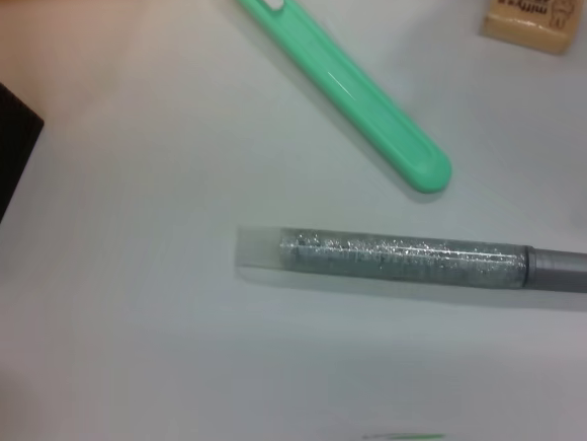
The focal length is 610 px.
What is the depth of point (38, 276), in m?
0.241
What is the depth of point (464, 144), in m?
0.232
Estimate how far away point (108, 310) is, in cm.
23.4
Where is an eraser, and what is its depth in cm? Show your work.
Position in the image: (531, 14)
Edges: (490, 1), (578, 25)
Span in the image = √((578 − 490)² + (25 − 1)²) = 91 px
True span ≈ 3.2 cm
Depth = focal length × true span / span in the image = 610 × 3.2 / 91 = 21.5 cm
